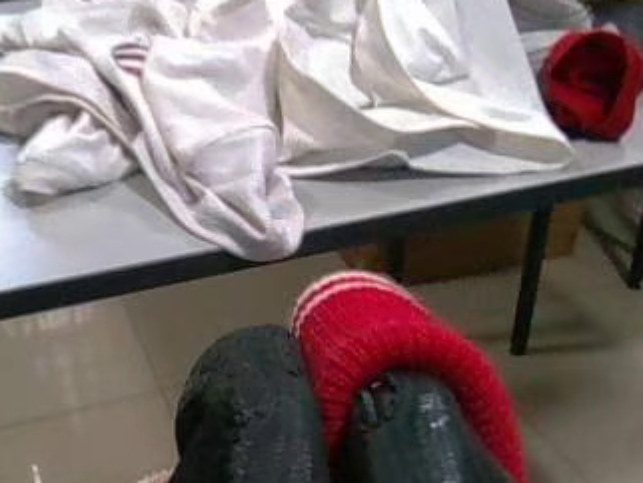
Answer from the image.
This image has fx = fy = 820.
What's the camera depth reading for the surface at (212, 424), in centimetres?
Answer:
7.0 cm.
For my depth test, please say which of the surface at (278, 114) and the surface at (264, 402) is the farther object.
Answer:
The surface at (278, 114).
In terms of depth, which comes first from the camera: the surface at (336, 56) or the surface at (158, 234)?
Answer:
The surface at (158, 234).
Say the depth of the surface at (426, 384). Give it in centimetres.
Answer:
7.6 cm.
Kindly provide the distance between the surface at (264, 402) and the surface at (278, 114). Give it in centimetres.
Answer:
45.7 cm.
